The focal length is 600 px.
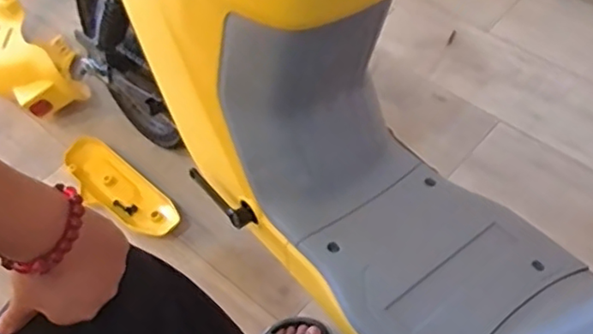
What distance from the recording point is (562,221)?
1.06 m

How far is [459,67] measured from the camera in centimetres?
131.2

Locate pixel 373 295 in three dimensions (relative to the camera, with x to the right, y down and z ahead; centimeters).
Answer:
(9.2, 15.3, 69.1)

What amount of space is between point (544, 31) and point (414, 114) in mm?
365

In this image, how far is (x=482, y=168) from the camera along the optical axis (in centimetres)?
115.2

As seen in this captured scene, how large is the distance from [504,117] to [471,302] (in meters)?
0.61

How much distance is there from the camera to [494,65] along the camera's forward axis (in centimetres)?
130.1

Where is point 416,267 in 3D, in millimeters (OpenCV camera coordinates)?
(149, 125, 723)

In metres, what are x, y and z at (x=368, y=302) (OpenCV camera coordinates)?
(0.086, 0.160, 0.682)

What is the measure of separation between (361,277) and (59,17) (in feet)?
3.62

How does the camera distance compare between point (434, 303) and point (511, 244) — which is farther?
point (511, 244)

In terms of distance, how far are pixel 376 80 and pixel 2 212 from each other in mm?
997

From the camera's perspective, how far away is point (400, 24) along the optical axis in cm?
135.4

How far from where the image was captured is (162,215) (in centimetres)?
109.7

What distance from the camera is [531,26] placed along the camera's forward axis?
1354mm

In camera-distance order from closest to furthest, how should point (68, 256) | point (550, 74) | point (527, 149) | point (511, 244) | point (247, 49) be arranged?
1. point (68, 256)
2. point (247, 49)
3. point (511, 244)
4. point (527, 149)
5. point (550, 74)

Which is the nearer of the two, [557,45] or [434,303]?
[434,303]

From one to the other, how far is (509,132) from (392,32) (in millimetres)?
343

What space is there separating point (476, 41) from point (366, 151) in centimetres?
66.3

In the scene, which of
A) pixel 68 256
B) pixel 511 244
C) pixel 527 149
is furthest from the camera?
pixel 527 149

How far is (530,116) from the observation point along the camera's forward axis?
1.20m

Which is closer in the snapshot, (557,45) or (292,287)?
(292,287)

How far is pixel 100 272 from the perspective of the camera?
0.47 metres
